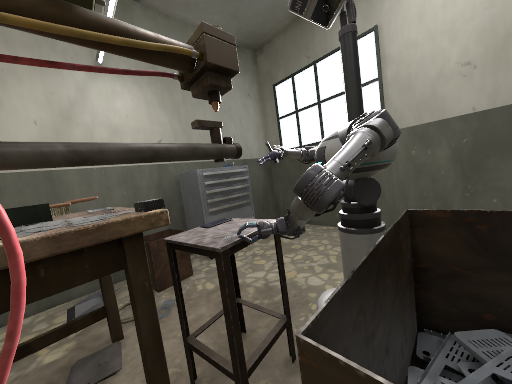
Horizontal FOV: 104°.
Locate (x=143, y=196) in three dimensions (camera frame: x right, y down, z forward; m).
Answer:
(-1.166, 0.047, 2.096)

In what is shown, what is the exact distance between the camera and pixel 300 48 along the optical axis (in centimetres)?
270.7

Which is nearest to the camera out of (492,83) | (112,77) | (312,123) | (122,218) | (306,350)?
(306,350)

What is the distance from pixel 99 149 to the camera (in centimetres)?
28.0

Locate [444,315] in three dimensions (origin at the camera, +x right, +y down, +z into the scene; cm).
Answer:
(42.2, 27.7, 45.3)

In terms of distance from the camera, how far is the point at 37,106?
5.282ft

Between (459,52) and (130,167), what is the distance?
10.212 feet

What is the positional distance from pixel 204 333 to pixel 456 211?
124.2cm

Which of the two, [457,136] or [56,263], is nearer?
[56,263]

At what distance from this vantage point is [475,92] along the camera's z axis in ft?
5.44

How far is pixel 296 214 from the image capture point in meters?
0.47

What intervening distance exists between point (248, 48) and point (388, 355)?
3.78 meters

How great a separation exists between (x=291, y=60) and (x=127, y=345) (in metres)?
3.41

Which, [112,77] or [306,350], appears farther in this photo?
[112,77]

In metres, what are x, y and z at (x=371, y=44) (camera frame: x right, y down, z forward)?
(1.209, -1.544, 2.117)

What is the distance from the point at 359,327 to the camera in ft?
0.78

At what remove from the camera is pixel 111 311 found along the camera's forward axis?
1130 mm

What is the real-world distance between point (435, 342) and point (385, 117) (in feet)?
1.68

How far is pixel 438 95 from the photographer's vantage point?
5.961ft

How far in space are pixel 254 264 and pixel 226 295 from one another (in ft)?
4.46

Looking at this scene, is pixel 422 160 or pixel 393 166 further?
pixel 393 166

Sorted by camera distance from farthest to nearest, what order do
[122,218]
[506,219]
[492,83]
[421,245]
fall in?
1. [492,83]
2. [122,218]
3. [421,245]
4. [506,219]

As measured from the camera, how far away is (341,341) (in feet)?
0.67
